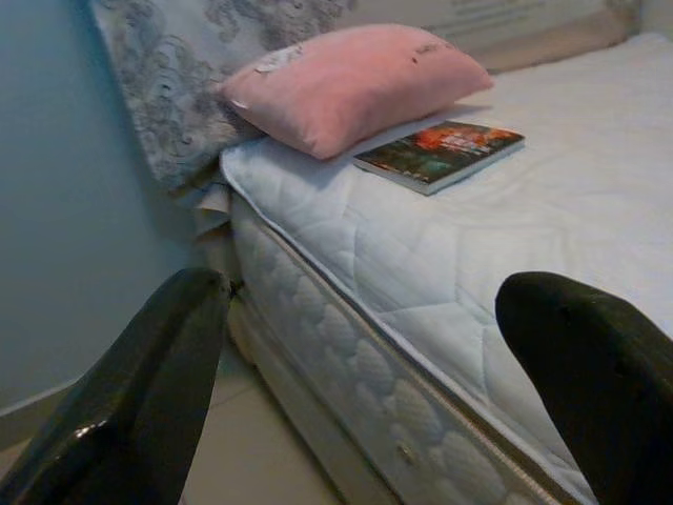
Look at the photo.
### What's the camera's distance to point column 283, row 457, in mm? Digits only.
860

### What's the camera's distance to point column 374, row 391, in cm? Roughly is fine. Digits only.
47

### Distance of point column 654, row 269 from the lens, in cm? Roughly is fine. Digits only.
35

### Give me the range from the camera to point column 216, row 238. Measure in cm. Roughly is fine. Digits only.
85

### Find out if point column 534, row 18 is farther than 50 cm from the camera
Yep

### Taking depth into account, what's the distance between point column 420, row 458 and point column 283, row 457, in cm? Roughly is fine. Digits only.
52

